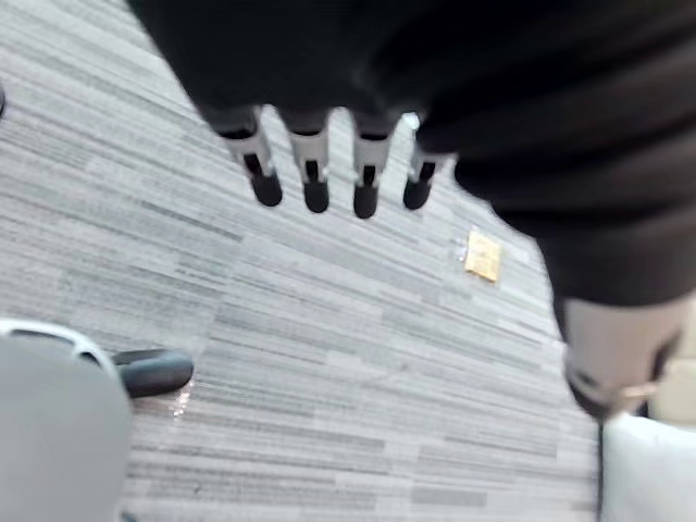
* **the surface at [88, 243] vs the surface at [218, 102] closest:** The surface at [218, 102].
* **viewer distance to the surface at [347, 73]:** 12.5 centimetres.
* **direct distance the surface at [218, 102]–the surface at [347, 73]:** 5.4 centimetres.
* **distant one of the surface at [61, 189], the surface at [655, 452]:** The surface at [655, 452].
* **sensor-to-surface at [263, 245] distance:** 63.7 centimetres.
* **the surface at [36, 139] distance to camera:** 51.3 centimetres.
